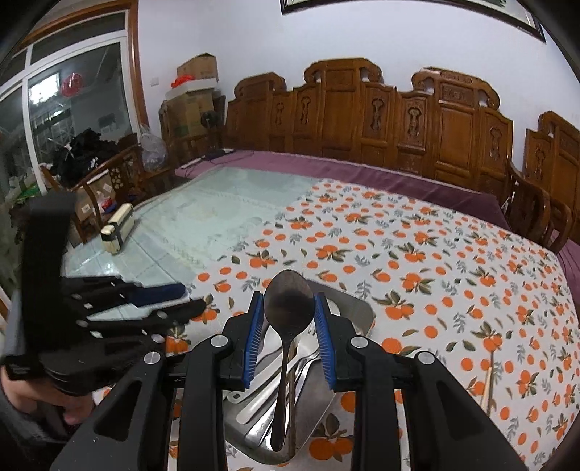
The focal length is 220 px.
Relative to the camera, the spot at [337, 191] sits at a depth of 61.5 cm.
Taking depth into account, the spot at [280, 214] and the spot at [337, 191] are 19.4 cm apart.
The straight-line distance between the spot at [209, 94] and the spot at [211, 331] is 204.6 cm.
